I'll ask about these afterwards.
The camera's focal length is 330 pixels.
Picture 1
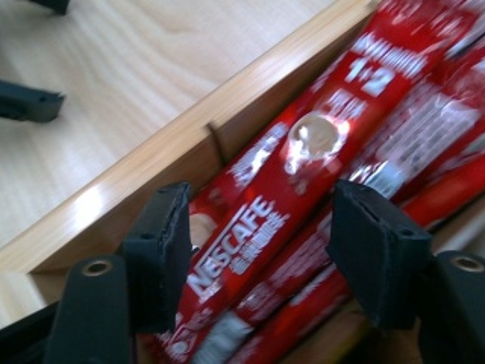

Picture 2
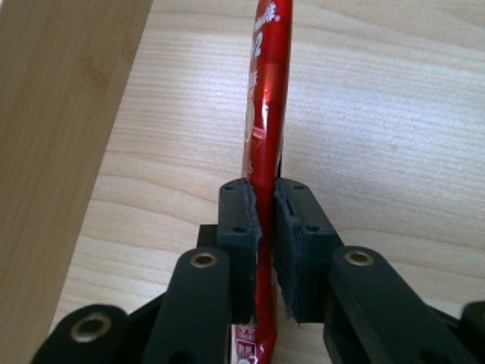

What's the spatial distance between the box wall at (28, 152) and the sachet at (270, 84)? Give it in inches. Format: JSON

{"result_in": 4.1}

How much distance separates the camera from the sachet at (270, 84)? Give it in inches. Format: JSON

{"result_in": 3.4}

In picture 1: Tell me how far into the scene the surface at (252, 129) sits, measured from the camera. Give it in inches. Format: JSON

{"result_in": 4.5}

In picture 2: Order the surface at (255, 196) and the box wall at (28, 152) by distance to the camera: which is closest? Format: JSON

{"result": "surface at (255, 196)"}

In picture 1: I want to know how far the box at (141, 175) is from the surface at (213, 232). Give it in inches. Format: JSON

{"result_in": 1.3}

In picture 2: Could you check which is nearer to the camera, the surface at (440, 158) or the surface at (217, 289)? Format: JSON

{"result": "surface at (217, 289)"}

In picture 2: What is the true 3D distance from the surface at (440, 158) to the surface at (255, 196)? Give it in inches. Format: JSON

{"result_in": 3.7}

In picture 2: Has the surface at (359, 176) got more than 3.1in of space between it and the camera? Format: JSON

{"result": true}

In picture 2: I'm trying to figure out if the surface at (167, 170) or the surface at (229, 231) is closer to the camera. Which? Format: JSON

{"result": "surface at (229, 231)"}

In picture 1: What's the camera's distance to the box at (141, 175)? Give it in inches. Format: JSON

{"result_in": 3.9}

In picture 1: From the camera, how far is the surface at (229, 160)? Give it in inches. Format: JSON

{"result_in": 4.8}

